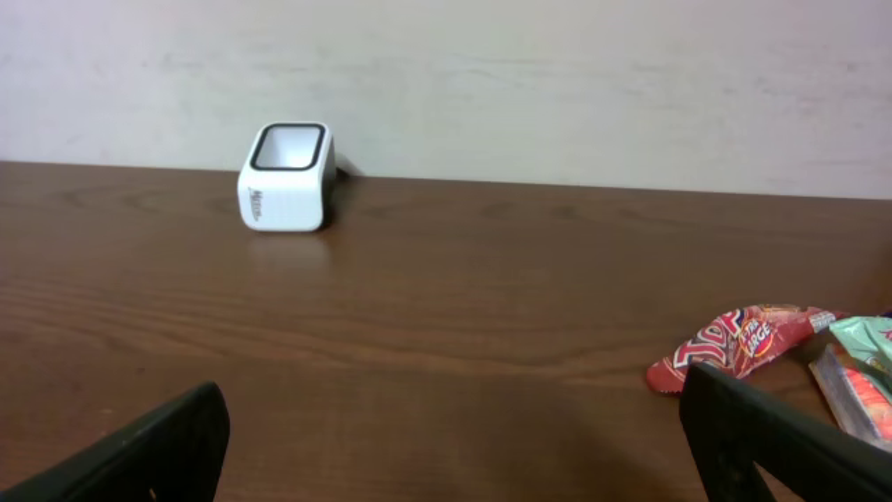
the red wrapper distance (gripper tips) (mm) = 318
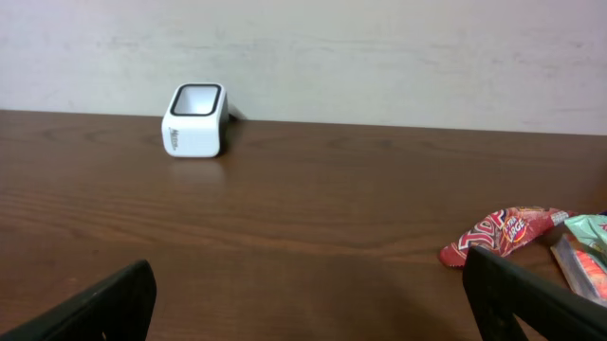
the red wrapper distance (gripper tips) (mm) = 321
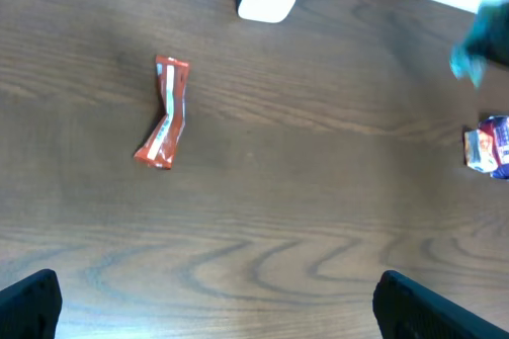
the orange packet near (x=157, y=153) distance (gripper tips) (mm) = 350
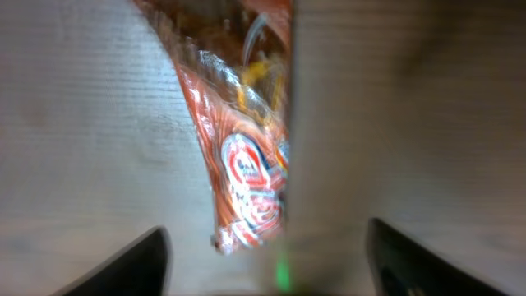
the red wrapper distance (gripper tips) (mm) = 76
